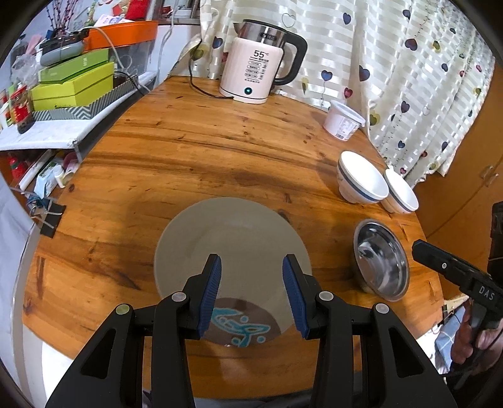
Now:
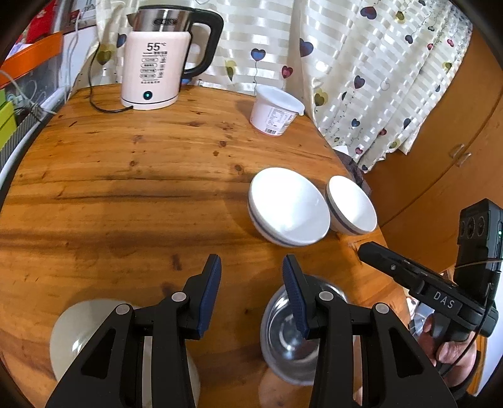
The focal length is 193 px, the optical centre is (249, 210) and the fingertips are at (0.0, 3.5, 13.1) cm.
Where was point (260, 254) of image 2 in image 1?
[342, 208]
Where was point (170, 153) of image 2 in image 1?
[272, 133]
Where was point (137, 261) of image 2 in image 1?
[258, 191]
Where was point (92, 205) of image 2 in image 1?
[216, 150]
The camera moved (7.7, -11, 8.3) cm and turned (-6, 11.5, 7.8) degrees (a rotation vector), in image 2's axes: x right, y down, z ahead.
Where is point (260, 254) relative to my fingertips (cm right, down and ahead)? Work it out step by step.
Match in image 1: (342, 208)
Lens distortion: small
Without the rotation = (342, 208) rotated by (6, -11.5, -7.8) degrees = (296, 179)
Shift in y = 179 - 254 = -75 px
Pixels from centre = 179 - 210 = -31 px
Depth = (focal length · move down - pixels from centre · move ahead) / shift = (193 · (-11) - (-31) · 8.3) / (-75) = (-2123 - (-257.3)) / (-75) = -1865.7 / (-75) = 24.9 cm
Right of the camera = (x - centre x) · depth / focal length = (260 - 249) · 24.9 / 193 = 1.4 cm
Down from the camera = (y - centre y) · depth / focal length = (254 - 210) · 24.9 / 193 = 5.7 cm
From the fingertips = (right, down, depth) - fingertips = (1.4, 5.7, 24.9) - (0.0, 3.5, 13.1) = (1.4, 2.2, 11.8) cm
Is that point where the fingertips would close? no
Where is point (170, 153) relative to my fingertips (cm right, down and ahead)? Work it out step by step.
Match in image 1: (272, 133)
Lens distortion: too large to triangulate
Estimated depth ≈ 28.5 cm
Right of the camera ≈ -12.9 cm
Down from the camera ≈ -9.2 cm
From the fingertips = (right, down, depth) - fingertips = (-12.9, -9.2, 28.5) - (0.0, 3.5, 13.1) = (-12.9, -12.7, 15.4) cm
Is that point where the fingertips would close? no
